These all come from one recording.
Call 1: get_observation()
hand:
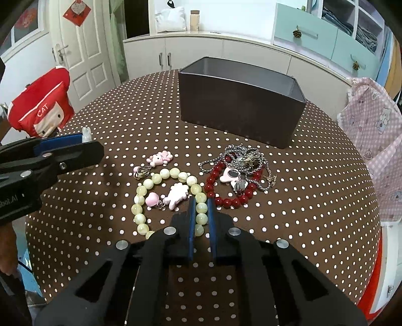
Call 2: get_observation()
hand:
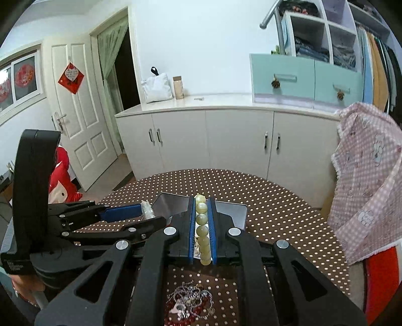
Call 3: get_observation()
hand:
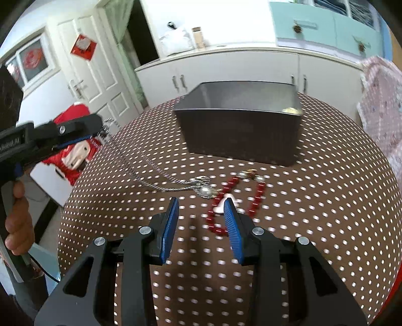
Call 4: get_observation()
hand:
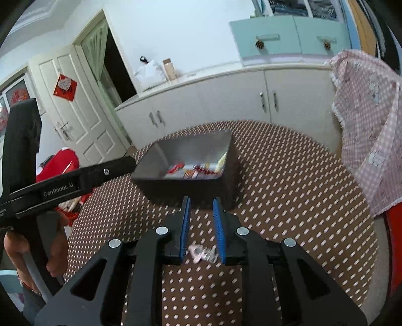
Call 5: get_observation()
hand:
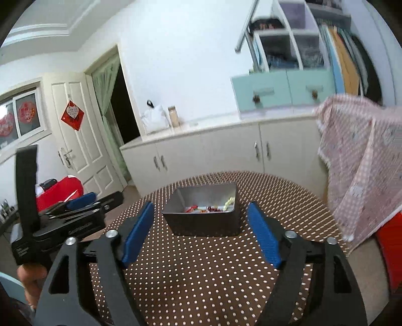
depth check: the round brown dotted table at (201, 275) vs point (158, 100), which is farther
point (158, 100)
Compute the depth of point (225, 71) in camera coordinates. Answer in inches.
45.5
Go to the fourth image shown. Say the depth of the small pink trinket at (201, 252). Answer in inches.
6.3
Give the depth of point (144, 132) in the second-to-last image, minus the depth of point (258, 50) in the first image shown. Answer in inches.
22.5
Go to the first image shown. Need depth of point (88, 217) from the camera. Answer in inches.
4.4
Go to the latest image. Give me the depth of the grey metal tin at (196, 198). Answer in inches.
14.5
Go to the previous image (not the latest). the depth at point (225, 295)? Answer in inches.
4.5
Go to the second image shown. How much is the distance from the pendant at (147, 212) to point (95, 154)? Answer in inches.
79.2
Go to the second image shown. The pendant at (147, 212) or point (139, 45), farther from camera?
point (139, 45)
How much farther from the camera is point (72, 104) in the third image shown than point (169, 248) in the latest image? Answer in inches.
15.0
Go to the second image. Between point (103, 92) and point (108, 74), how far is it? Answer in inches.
10.9
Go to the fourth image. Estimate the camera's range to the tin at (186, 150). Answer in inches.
10.4
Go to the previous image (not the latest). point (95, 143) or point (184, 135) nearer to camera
point (184, 135)
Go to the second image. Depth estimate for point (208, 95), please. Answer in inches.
44.8
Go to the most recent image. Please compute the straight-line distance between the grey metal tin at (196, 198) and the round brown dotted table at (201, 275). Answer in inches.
7.5
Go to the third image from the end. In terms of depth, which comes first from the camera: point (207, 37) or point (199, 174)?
point (199, 174)
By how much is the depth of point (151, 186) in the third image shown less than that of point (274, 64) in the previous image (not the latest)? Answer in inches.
16.6
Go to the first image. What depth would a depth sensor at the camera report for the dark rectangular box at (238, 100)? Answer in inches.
5.8
